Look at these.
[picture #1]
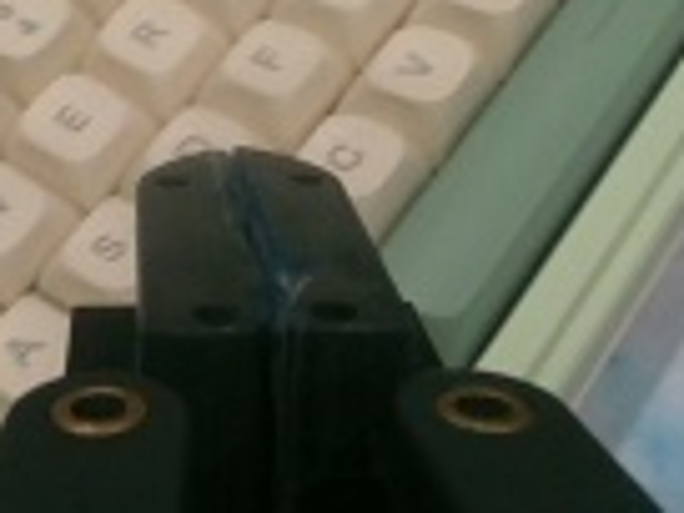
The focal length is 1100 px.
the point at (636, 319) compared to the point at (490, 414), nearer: The point at (490, 414)
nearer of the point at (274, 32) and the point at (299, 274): The point at (299, 274)
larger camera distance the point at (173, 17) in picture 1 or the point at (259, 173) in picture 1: The point at (173, 17) in picture 1
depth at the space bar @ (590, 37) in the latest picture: 164 mm
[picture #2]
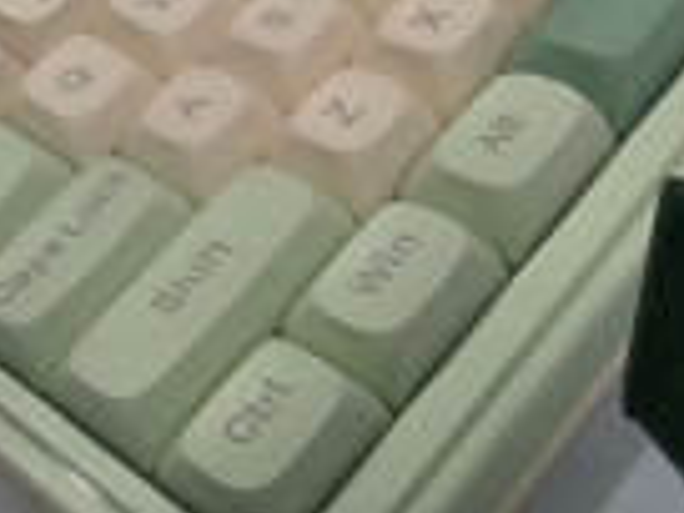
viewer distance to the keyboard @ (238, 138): 146 mm
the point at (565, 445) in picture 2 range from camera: 144 mm
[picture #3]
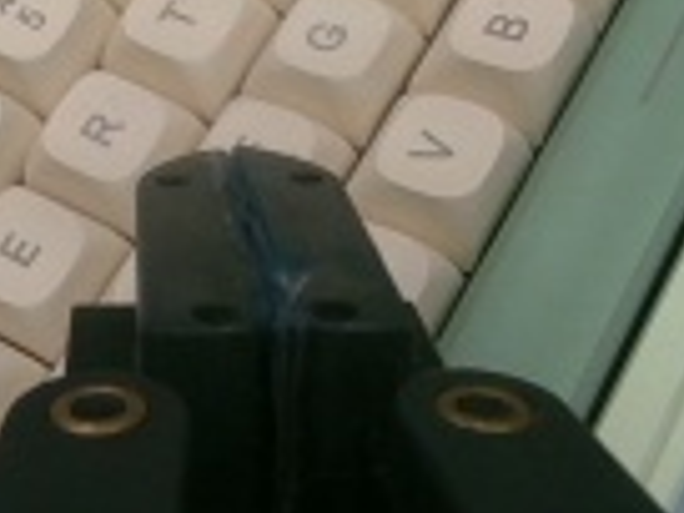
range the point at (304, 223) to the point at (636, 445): 47 mm
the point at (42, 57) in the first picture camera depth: 163 mm
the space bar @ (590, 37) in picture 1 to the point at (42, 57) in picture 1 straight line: 80 mm
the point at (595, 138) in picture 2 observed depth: 142 mm
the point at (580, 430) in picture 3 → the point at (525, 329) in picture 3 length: 43 mm
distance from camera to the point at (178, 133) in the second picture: 145 mm
